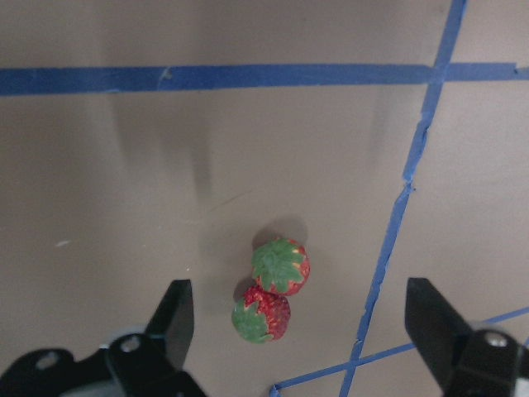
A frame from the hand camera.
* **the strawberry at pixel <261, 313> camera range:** 8 inches
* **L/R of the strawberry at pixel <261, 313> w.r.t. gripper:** left
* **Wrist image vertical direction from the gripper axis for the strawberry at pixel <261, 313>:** down
